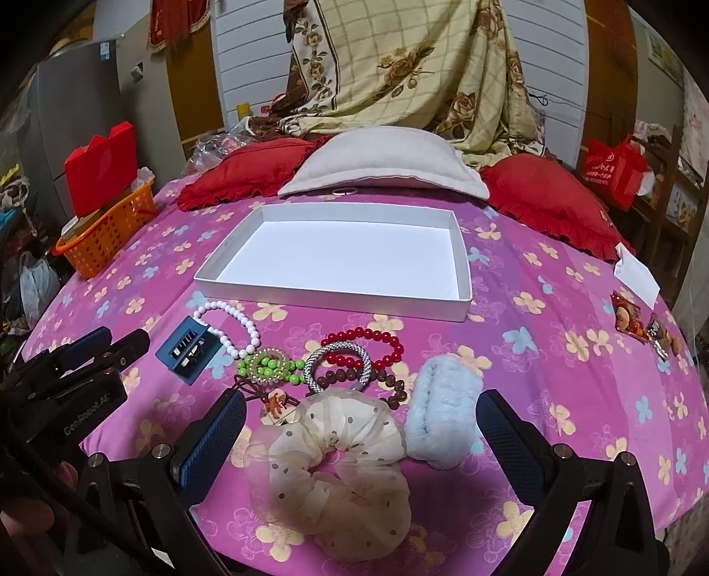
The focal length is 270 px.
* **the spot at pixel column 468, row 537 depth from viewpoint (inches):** 5
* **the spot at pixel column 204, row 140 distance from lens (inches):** 30
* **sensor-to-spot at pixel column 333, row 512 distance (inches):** 6
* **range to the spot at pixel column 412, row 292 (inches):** 12
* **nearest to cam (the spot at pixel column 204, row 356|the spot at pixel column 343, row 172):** spot at pixel column 204, row 356
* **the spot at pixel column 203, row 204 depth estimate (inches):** 22
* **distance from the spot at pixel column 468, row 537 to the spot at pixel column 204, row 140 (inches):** 48
